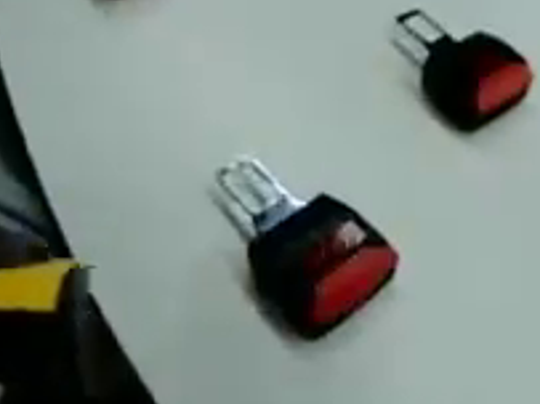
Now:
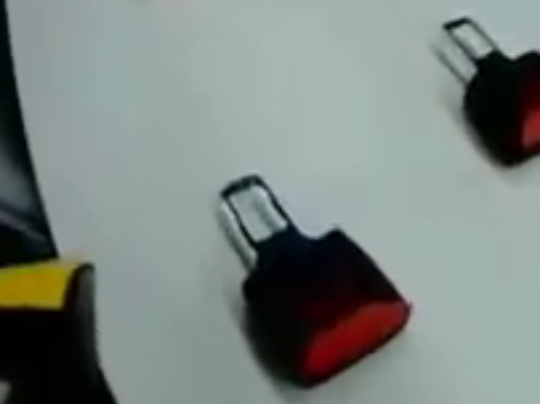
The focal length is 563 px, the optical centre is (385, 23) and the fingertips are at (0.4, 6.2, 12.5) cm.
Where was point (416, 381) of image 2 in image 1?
[410, 323]
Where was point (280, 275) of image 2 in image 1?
[278, 239]
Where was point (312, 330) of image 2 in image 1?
[313, 286]
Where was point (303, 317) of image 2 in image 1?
[303, 274]
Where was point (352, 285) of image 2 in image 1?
[344, 241]
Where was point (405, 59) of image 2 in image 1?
[364, 51]
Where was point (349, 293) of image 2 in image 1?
[343, 249]
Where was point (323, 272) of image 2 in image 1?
[317, 232]
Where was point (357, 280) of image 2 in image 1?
[349, 236]
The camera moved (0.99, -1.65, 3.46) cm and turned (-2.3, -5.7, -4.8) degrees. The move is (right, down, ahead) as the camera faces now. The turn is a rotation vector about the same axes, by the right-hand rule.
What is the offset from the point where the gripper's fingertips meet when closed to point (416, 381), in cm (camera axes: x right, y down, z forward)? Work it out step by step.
In image 1: (410, 323)
Lens distortion: too large to triangulate
Depth by eye ≈ 18.4 cm
Right of the camera ≈ 1.2 cm
Down from the camera ≈ 13.7 cm
Offset = (right, down, depth) − fingertips = (1.2, 13.7, 18.4) − (0.4, 6.2, 12.5) = (0.8, 7.5, 5.9) cm
Would the fingertips close on that exact spot? no
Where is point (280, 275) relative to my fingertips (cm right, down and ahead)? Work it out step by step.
In image 1: (278, 239)
Lens distortion: too large to triangulate
Depth by eye ≈ 18.7 cm
Right of the camera ≈ -3.8 cm
Down from the camera ≈ 9.1 cm
Offset = (right, down, depth) − fingertips = (-3.8, 9.1, 18.7) − (0.4, 6.2, 12.5) = (-4.2, 2.9, 6.2) cm
Would the fingertips close on that exact spot? no
